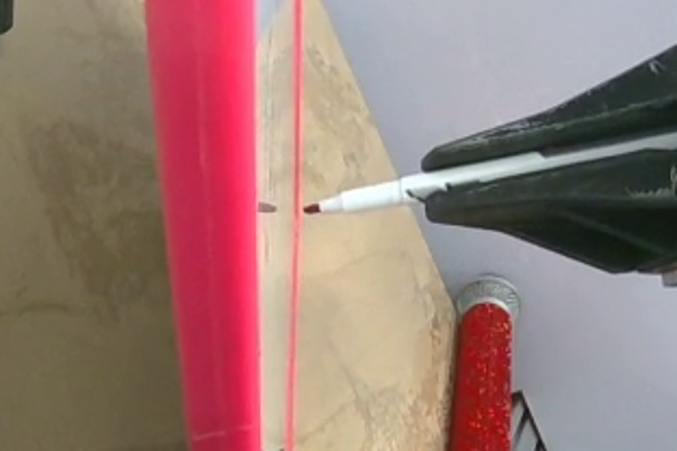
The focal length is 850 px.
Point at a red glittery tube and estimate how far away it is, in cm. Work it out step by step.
Position in the image: (482, 404)
Edge pixels: (455, 396), (511, 399)
Apparent size = √((511 − 455)² + (399 − 396)²) = 56 px
Actual size ≈ 4.0 cm
Distance = focal length × actual size / apparent size = 850 × 4.0 / 56 = 60.7 cm
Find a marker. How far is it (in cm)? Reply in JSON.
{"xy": [404, 189], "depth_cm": 27.4}
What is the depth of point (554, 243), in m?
0.281
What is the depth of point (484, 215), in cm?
26.7
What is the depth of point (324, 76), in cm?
59.5
